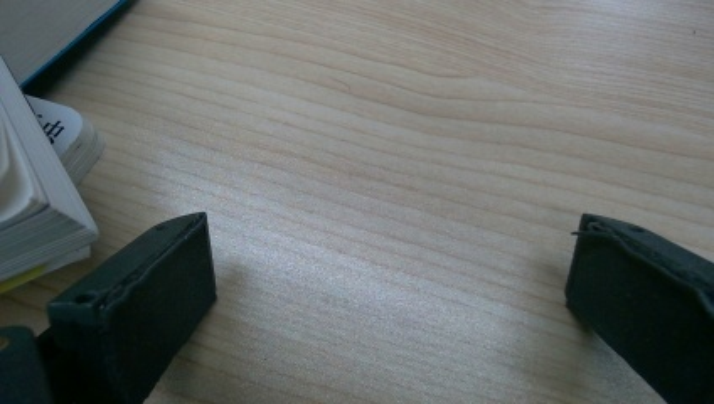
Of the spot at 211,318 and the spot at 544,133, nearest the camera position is the spot at 211,318.
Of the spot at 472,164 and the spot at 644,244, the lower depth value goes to the spot at 644,244.
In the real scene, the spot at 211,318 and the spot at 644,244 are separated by 96 mm, point to point.
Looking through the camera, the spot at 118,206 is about 108 mm away.
